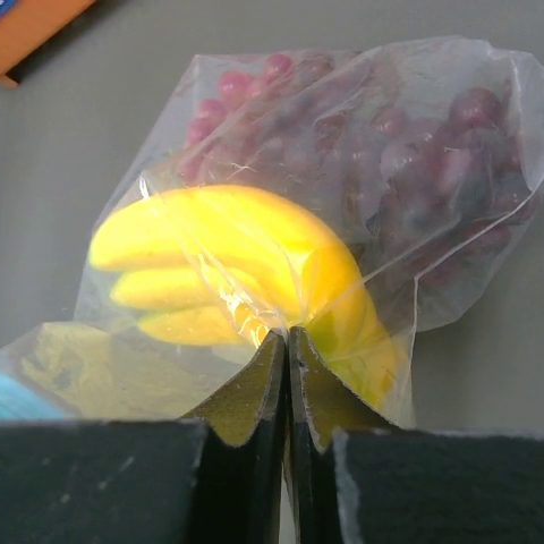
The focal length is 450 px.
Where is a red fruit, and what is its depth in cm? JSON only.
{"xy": [476, 107], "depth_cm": 22.5}
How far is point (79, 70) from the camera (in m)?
0.42
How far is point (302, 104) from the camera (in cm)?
23.4
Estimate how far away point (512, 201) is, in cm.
21.3
